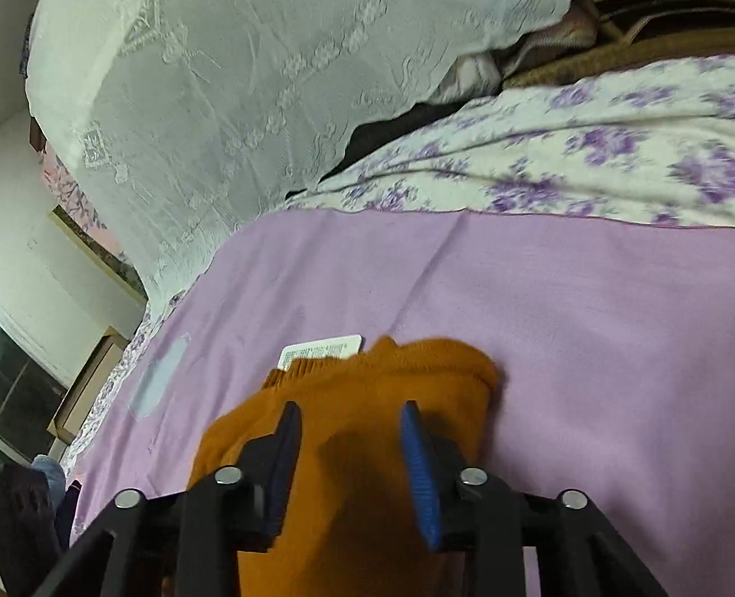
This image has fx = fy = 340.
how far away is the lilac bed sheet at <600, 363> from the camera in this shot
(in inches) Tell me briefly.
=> Roughly 4.5 inches from the viewpoint.
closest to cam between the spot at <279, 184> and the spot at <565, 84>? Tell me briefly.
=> Going with the spot at <565, 84>.
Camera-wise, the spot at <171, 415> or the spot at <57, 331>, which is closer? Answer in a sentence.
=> The spot at <171, 415> is closer.
